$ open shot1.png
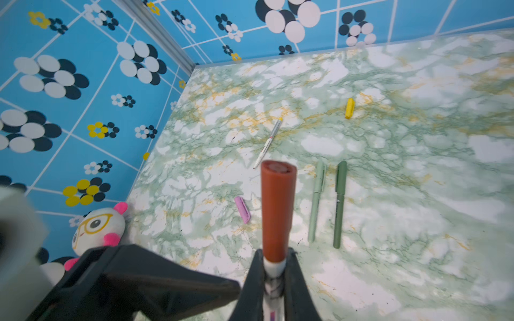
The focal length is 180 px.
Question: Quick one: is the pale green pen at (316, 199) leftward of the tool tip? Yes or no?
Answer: No

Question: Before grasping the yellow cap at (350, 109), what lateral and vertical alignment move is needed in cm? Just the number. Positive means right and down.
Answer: +16.1, -0.4

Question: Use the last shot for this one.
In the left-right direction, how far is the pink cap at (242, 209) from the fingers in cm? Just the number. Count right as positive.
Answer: -5.6

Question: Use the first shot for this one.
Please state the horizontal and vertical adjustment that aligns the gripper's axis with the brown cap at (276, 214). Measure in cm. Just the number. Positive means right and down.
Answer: +0.3, -3.9

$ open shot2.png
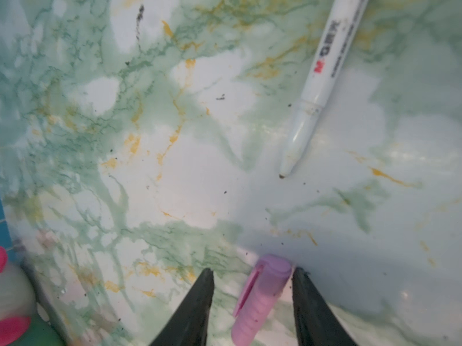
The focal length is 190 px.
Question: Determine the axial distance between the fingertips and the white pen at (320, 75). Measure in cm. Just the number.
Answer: 1.2

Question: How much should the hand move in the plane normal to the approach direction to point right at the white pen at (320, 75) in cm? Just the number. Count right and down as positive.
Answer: +2.5, -8.4

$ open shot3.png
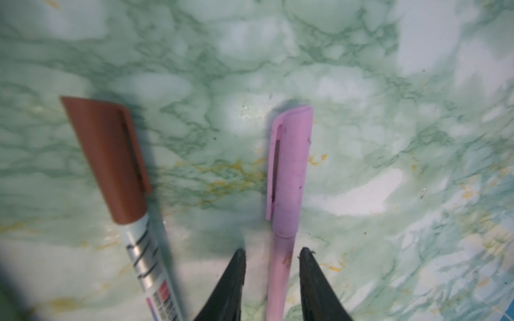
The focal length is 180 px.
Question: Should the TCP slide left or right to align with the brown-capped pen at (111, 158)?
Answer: left

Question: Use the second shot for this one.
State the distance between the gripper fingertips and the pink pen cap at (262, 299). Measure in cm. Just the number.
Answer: 1.0

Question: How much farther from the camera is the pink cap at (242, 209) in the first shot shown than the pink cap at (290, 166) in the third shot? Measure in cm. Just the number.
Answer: 29.7

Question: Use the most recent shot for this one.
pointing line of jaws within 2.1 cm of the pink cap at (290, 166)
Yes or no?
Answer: No

